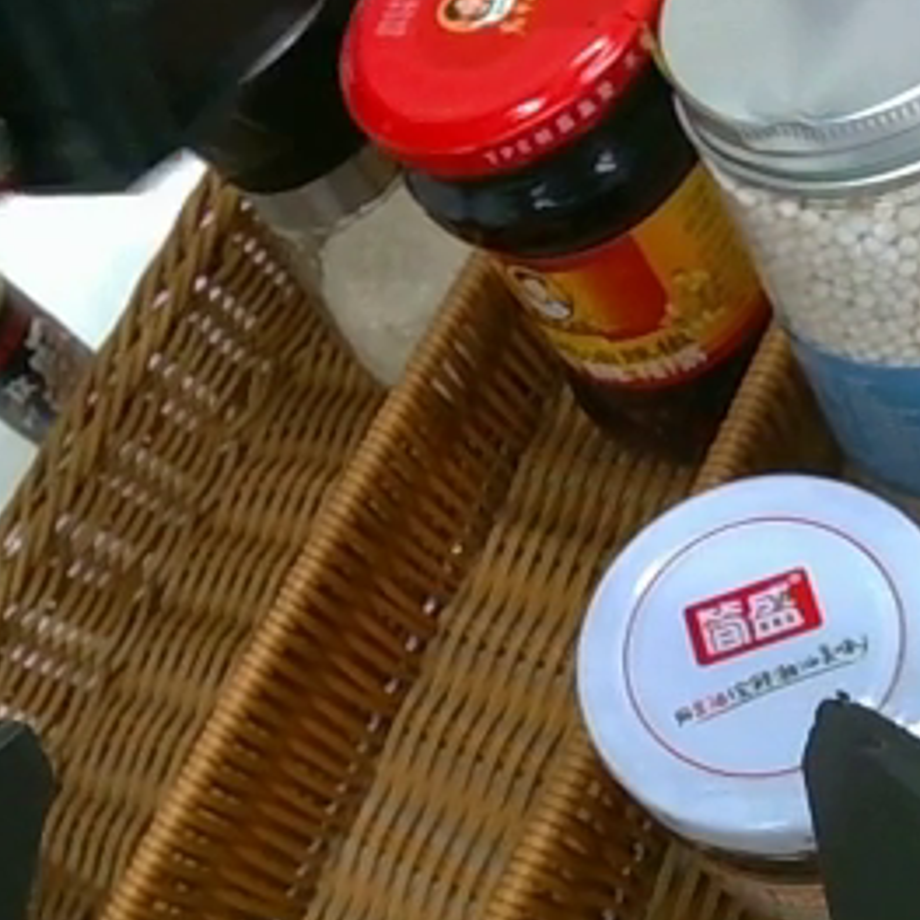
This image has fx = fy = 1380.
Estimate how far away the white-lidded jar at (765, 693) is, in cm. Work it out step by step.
Real size ≈ 6.2 cm
Edge pixels: (675, 833), (888, 505)
Apparent size = sqrt((888 - 675)^2 + (833 - 505)^2) = 391 px
Distance from the camera = focal length * real size / apparent size = 1380 * 6.2 / 391 = 21.9 cm
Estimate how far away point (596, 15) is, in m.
0.24
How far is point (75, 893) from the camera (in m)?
0.38
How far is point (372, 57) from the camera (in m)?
0.26
